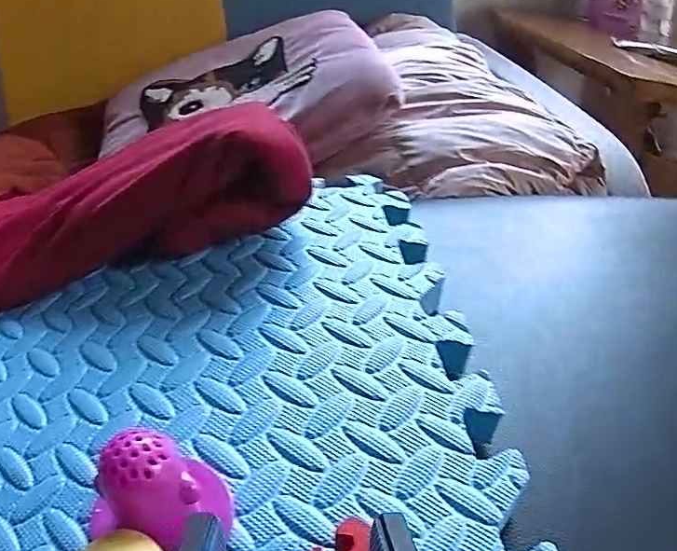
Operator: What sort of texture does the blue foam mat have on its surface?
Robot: It has raised oval bumps set in alternating directions, like a tread plate.
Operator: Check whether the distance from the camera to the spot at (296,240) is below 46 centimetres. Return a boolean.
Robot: true
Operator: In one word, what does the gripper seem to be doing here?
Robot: Reaching
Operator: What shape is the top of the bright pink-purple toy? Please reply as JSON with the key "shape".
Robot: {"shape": "rounded dome"}
